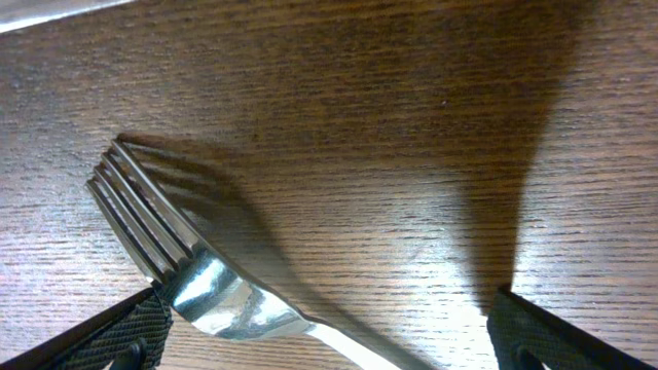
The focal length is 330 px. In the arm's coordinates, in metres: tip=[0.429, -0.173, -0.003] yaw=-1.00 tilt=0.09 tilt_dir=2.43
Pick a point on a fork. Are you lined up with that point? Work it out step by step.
Fork: at (220, 298)
Where the gripper would land: (327, 289)
Error right in the image ≈ -0.025 m
Error up in the image ≈ 0.010 m (as if seen from straight overhead; perspective puts the point's pixel below the landing spot)
Image right, in the arm's axes = (cos(yaw), sin(yaw)) = (cos(-1.00), sin(-1.00)) = (0.540, -0.841)
Image up, in the arm's axes = (-sin(yaw), cos(yaw)) = (0.841, 0.540)
Move = error right · image right + error up · image up = -0.025 · (0.540, -0.841) + 0.010 · (0.841, 0.540) = (-0.005, 0.026) m
New position = tip + move = (0.429, -0.173) + (-0.005, 0.026) = (0.424, -0.147) m
Length of the move = √((-0.005)² + 0.026²) = 0.026 m
Lined up (within 0.02 m)? 0.026 ≥ 0.02, so no
